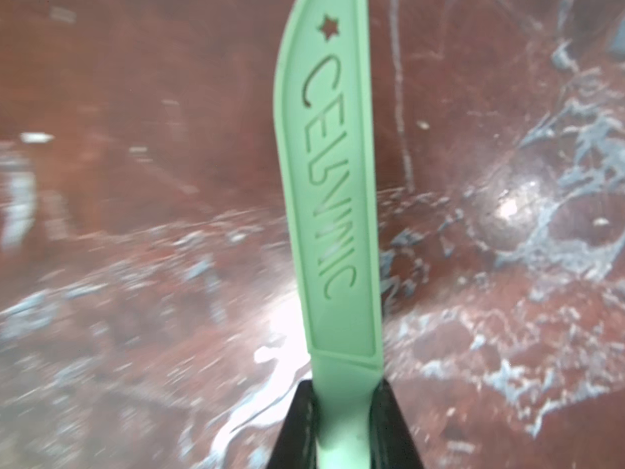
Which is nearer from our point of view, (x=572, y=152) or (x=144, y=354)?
(x=572, y=152)

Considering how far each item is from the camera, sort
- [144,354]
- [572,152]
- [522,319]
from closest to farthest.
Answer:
[572,152] → [522,319] → [144,354]

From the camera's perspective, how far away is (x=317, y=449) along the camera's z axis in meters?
0.074

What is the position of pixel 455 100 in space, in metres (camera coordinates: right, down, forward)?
(0.037, -0.032, 0.081)

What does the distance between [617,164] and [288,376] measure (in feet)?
0.400

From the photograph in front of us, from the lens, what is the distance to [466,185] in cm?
9.0

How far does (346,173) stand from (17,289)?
0.477ft

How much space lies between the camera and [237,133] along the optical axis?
9.8cm

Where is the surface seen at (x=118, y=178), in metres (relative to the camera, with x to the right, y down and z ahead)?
(-0.062, -0.017, 0.113)

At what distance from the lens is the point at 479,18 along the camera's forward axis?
0.073 m

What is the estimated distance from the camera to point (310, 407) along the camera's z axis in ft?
0.265

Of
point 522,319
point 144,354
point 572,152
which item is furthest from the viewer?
point 144,354

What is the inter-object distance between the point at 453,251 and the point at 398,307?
0.025 m

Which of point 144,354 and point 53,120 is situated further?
point 144,354

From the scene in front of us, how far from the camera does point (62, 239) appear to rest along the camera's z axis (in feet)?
0.421

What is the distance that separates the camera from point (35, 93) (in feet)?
0.348

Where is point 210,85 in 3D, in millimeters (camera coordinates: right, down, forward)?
(-28, -39, 94)

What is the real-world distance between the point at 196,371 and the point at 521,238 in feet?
0.416

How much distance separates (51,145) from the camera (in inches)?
4.43

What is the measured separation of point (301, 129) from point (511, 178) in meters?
0.060

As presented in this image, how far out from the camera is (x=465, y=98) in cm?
8.1

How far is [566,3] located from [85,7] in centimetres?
12.1
